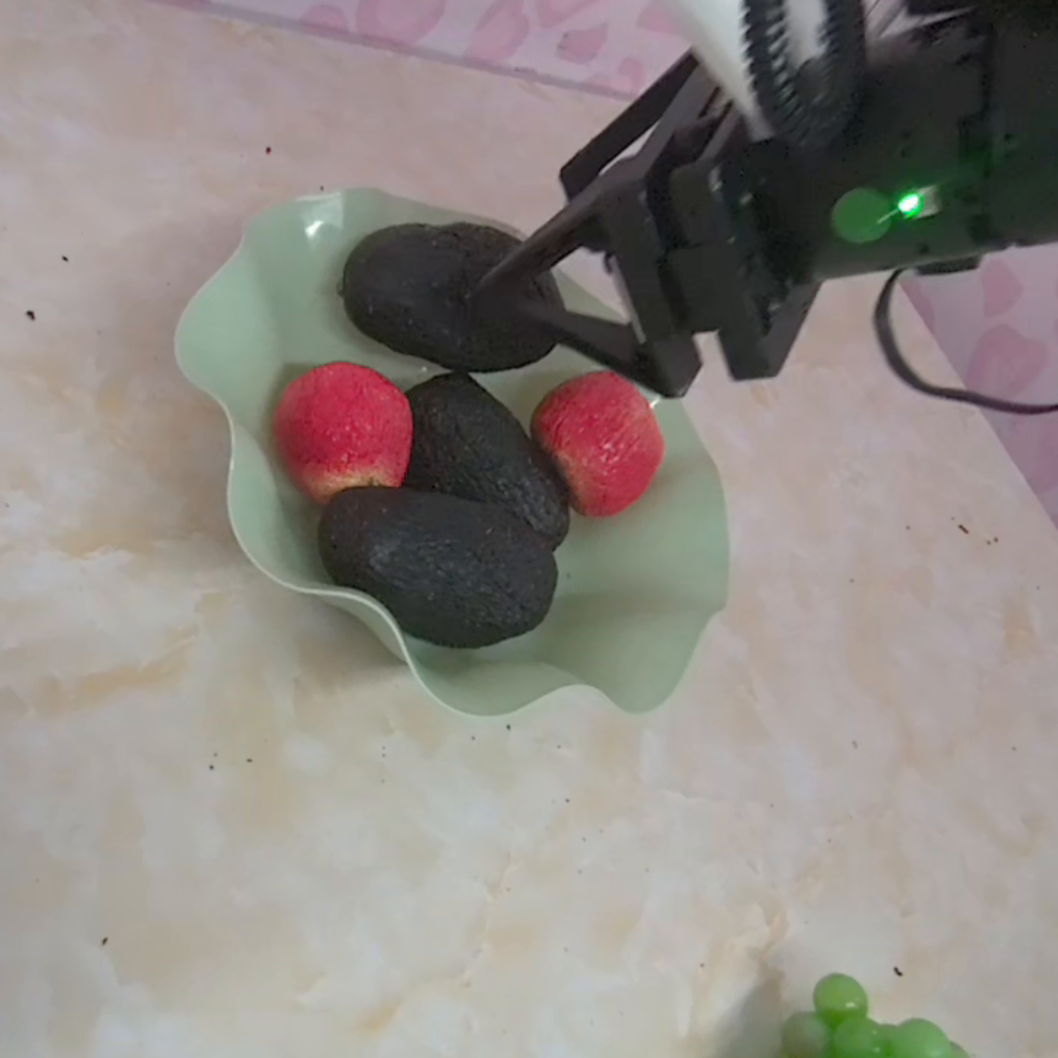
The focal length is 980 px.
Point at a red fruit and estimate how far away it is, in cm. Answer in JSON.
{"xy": [602, 435], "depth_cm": 39.0}
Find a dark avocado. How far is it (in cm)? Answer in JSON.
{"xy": [457, 568], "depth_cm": 35.3}
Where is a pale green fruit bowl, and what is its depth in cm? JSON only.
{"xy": [263, 321], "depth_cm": 35.8}
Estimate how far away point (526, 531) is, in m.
0.376
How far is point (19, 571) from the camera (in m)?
0.326
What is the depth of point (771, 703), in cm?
46.4
